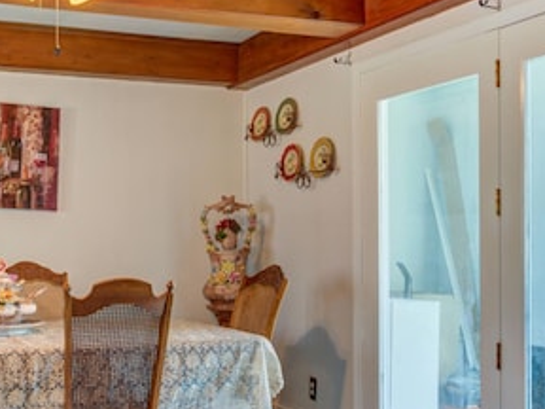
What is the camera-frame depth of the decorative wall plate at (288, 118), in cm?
470.7
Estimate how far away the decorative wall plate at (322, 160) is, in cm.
430.5
